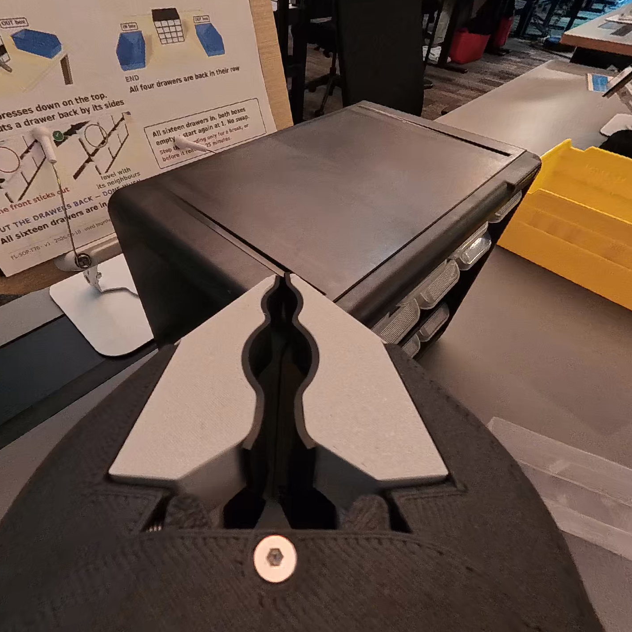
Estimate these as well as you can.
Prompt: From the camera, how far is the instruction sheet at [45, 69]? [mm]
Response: 223 millimeters

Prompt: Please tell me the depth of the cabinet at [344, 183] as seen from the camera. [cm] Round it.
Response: 22 centimeters

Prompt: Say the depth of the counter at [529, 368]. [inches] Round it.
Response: 16 inches

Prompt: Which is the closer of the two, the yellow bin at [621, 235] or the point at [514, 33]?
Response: The yellow bin at [621, 235]

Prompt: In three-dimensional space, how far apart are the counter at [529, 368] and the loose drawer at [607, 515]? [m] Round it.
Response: 0.15 meters

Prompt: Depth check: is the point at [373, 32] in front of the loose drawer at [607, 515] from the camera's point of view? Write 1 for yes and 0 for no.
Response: 0

